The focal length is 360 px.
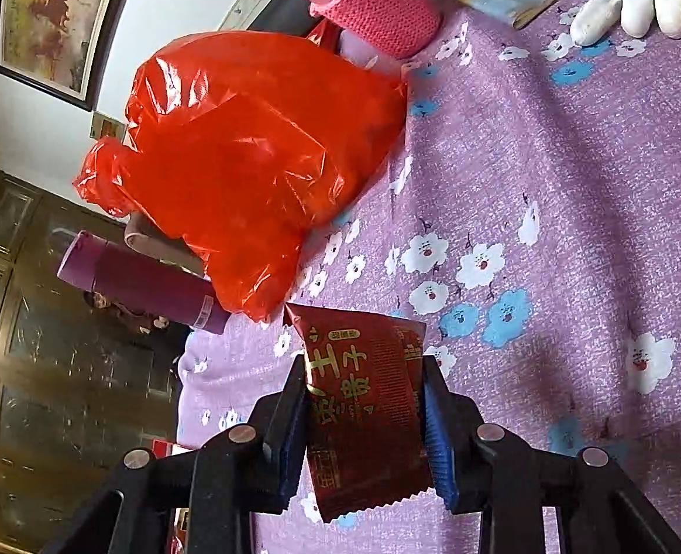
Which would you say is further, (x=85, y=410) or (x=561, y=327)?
(x=85, y=410)

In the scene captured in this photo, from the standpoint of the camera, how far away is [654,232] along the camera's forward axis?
10.3cm

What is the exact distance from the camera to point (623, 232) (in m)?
0.114

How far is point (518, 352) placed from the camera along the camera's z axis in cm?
14.4

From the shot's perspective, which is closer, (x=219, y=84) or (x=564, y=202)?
(x=564, y=202)

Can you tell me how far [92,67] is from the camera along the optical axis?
153.4cm

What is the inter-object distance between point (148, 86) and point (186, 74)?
0.153 feet

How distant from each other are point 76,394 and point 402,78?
340.9 centimetres

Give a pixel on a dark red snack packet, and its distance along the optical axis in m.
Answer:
(365, 409), 0.104 m

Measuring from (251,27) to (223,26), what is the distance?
9.62 inches

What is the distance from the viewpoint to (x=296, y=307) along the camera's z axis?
123mm

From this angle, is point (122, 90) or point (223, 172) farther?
point (122, 90)

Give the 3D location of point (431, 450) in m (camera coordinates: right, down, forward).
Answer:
(0.025, 0.049, 0.090)

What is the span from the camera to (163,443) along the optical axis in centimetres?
45.9

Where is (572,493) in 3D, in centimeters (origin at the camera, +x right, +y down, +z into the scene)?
(5.4, 5.2, 6.0)

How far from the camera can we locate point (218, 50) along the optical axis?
0.794 feet

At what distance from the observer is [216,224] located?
28.4 cm

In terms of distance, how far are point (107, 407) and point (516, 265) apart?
343.1 cm
